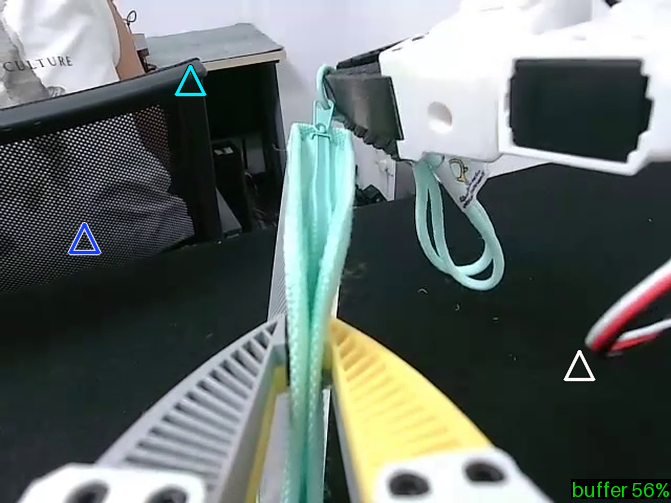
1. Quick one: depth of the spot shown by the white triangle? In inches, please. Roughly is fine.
14 inches
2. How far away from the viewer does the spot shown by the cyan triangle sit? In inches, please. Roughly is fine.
22 inches
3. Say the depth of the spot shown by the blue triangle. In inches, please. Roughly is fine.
25 inches
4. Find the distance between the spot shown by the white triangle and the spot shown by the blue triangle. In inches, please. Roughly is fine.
23 inches
